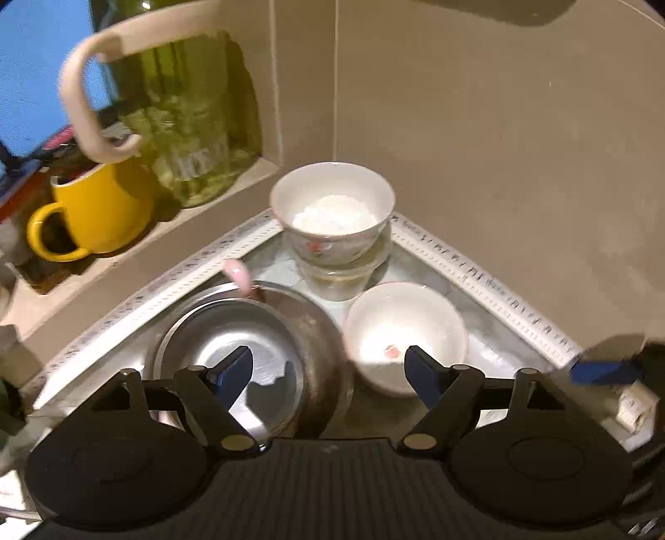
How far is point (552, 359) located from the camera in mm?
251

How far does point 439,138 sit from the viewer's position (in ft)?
0.814

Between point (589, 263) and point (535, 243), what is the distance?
0.055 meters

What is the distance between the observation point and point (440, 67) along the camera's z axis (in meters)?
0.202

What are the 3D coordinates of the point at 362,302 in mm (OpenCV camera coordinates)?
(30, 24, 288)

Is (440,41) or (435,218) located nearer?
(440,41)

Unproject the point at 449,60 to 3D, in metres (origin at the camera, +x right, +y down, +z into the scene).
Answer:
(0.095, -0.172, 0.191)

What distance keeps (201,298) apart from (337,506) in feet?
0.855

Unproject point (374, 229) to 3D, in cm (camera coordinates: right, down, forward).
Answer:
(3.7, -3.9, 25.6)

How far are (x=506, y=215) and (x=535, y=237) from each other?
0.033 m

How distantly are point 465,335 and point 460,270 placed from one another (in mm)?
79

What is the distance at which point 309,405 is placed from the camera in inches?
9.37

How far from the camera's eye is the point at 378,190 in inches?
11.64

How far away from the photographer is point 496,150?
0.698 feet

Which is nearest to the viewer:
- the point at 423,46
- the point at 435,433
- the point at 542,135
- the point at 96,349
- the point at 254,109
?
the point at 435,433

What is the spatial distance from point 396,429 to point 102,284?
11.94 inches

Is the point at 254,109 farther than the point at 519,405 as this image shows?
Yes

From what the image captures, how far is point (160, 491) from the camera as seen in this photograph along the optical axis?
4.0 cm

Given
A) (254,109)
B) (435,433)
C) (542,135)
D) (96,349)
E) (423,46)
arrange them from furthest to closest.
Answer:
(254,109) → (96,349) → (423,46) → (542,135) → (435,433)

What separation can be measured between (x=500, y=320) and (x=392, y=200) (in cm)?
16.6

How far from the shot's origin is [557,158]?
175mm

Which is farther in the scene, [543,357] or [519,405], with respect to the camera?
[543,357]

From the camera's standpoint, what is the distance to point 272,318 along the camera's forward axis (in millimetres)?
264
